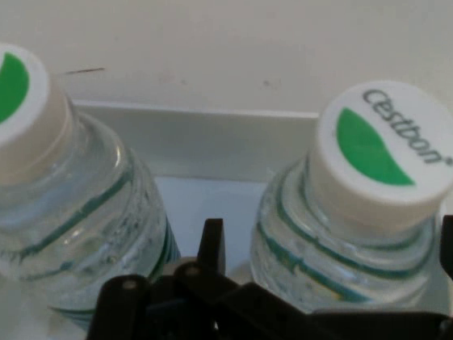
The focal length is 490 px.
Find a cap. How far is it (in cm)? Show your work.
Position in the image: (26, 109)
Endpoints: (27, 51), (27, 181)
Apparent size = 181 − 51 = 130 px
True size ≈ 3.1 cm
Depth = focal length × true size ÷ apparent size = 490 × 3.1 ÷ 130 = 11.7 cm
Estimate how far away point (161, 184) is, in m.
0.317
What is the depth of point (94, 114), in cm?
25.9
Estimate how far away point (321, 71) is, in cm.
35.9
